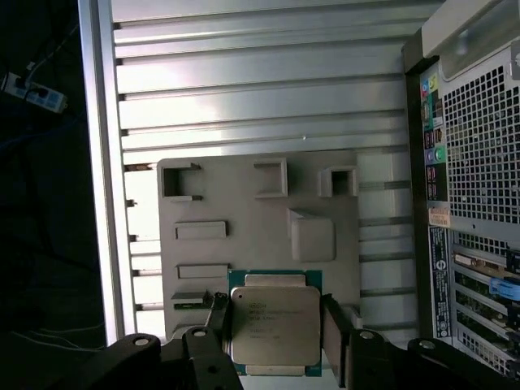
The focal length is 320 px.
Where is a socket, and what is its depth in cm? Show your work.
Position in the image: (53, 101)
Opposite edges: (30, 103), (37, 84)
Apparent span = sqrt((37 - 30)^2 + (103 - 84)^2) = 20 px
Actual span: about 7.6 cm
Distance = focal length * actual span / apparent span = 320 * 7.6 / 20 = 121.6 cm
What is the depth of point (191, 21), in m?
0.355
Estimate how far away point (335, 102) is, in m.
0.353
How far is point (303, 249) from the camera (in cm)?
21.2
